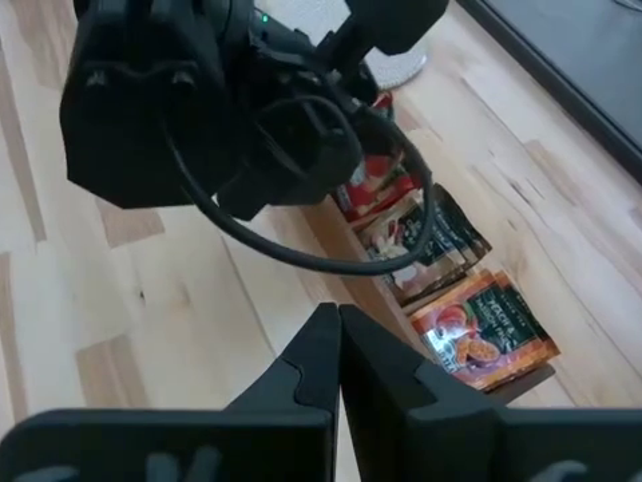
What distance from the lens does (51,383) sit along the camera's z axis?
0.285 m

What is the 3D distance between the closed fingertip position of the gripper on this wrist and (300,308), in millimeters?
241

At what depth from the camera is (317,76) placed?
22.5 cm

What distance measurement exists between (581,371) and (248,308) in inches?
10.92

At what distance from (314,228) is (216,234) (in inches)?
3.35

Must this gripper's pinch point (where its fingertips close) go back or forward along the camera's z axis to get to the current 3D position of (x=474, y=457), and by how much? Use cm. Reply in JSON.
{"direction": "back", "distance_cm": 6.8}

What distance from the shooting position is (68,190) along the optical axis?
36.3 cm

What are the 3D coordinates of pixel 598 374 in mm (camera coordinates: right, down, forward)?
(228, 110, 367)

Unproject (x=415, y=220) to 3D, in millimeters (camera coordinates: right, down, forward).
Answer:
(70, -15, 328)

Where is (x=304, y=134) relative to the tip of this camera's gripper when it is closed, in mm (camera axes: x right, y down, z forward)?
(-12, -69, 92)

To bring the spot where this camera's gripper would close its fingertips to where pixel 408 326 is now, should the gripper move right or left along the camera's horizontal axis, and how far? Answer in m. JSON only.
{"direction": "right", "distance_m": 0.056}

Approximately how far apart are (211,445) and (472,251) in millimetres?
306

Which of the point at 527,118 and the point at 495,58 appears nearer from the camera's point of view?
the point at 527,118

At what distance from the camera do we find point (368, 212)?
1.155ft

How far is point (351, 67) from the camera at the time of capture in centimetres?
24.4

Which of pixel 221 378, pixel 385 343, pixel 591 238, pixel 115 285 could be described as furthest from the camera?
pixel 591 238

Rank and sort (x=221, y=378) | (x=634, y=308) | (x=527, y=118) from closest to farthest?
(x=221, y=378)
(x=634, y=308)
(x=527, y=118)

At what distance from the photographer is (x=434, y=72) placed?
536 millimetres

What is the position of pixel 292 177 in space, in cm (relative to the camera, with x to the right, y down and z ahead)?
(-1.4, -3.1, 20.9)

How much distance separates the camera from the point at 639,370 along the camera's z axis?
376 mm

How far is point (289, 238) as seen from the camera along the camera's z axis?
37.8 cm

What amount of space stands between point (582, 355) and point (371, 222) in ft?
0.697

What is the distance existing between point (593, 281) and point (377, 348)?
41.4cm

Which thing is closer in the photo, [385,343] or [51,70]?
[385,343]

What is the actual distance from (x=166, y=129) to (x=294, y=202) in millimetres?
85

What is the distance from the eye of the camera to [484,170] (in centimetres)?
46.5

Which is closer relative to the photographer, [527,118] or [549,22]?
[527,118]
